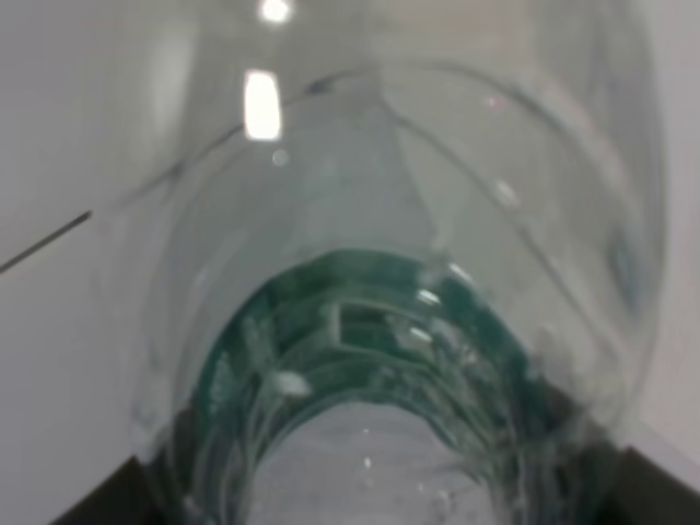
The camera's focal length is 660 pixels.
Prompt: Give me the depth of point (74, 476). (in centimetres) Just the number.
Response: 36.7

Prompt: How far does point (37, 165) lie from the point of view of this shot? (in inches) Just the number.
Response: 13.2

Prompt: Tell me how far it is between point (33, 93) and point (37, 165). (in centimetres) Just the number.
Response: 3.6

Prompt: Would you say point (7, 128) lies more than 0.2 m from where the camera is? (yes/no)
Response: Yes

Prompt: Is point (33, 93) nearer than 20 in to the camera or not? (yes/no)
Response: Yes

